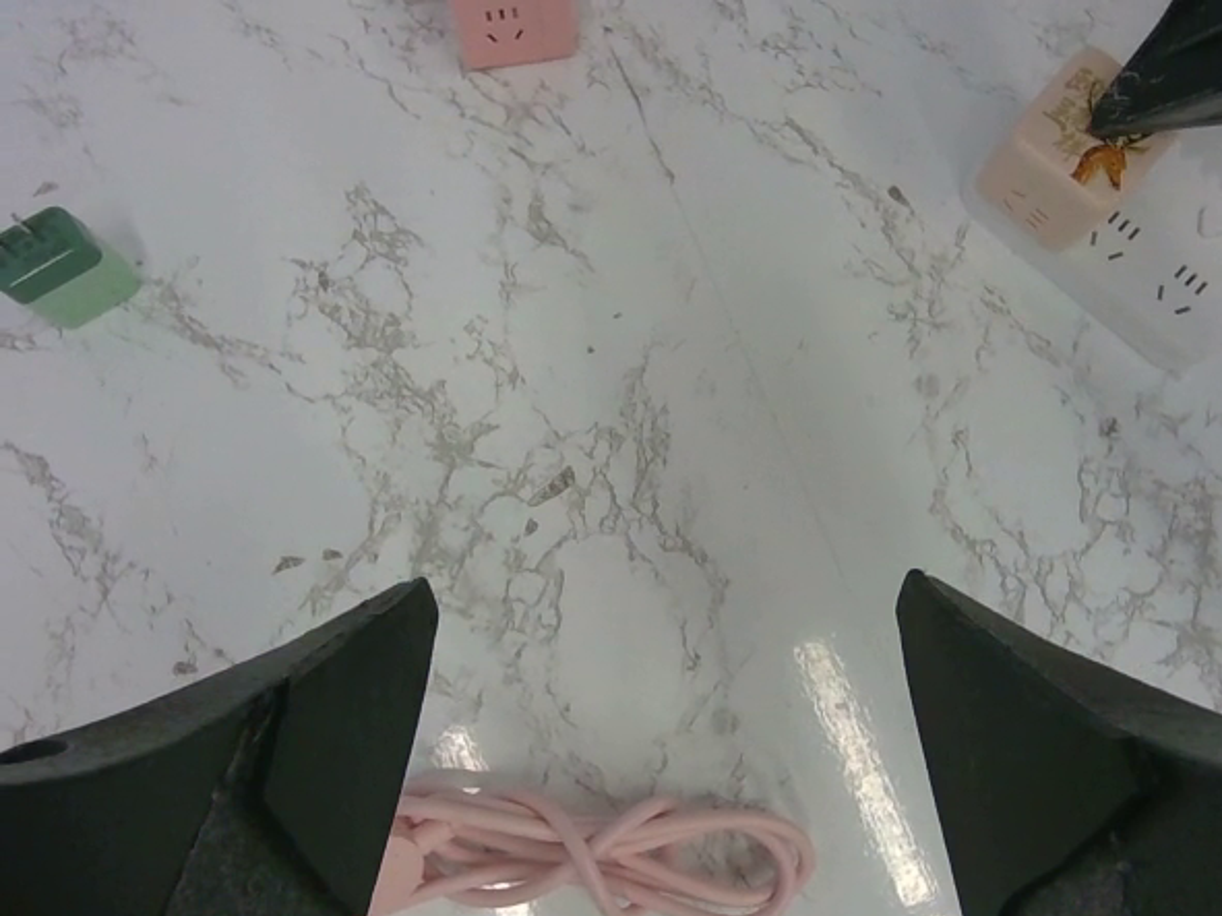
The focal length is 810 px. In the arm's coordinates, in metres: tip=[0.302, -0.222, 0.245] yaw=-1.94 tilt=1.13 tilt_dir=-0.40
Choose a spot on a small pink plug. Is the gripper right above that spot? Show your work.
Small pink plug: at (503, 32)
Going straight down, the gripper lands at: (638, 664)
Error right in the picture ≈ -0.071 m
Error up in the picture ≈ 0.307 m
Picture right, in the arm's axes = (cos(yaw), sin(yaw)) = (cos(-1.94), sin(-1.94)) = (-0.361, -0.933)
Picture up, in the arm's axes = (-sin(yaw), cos(yaw)) = (0.933, -0.361)
Move = error right × picture right + error up × picture up = -0.071 × (-0.361, -0.933) + 0.307 × (0.933, -0.361) = (0.312, -0.045) m
Target = tip + move = (0.302, -0.222) + (0.312, -0.045) = (0.614, -0.267) m
Distance to move = √(0.312² + (-0.045)²) = 0.315 m
Lined up (within 0.02 m)? 0.315 ≥ 0.02, so no
